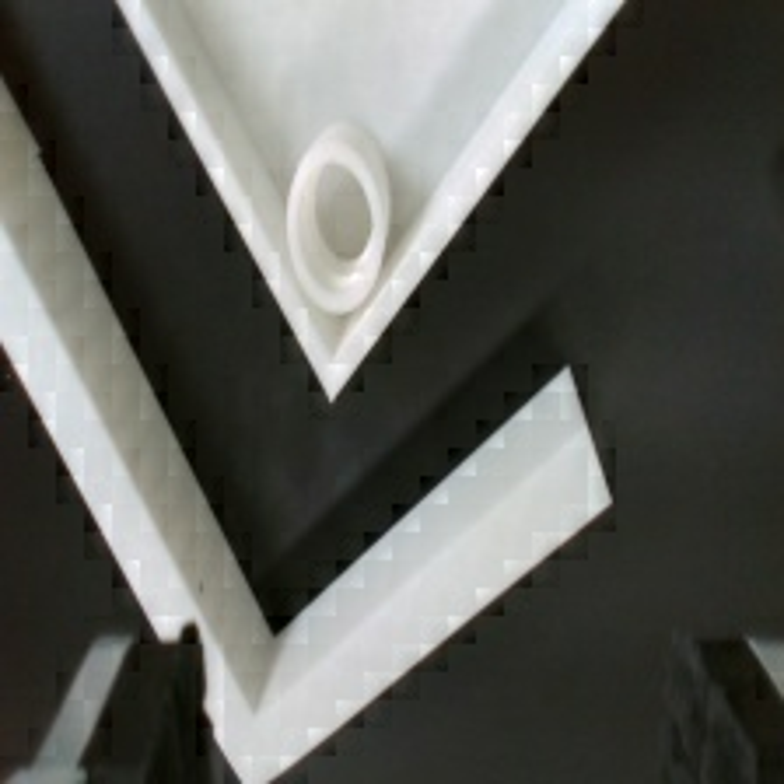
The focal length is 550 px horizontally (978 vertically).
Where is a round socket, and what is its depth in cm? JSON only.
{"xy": [341, 204], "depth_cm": 20.7}
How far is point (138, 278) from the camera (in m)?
0.221
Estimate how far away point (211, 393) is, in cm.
23.0
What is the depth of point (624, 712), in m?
0.254
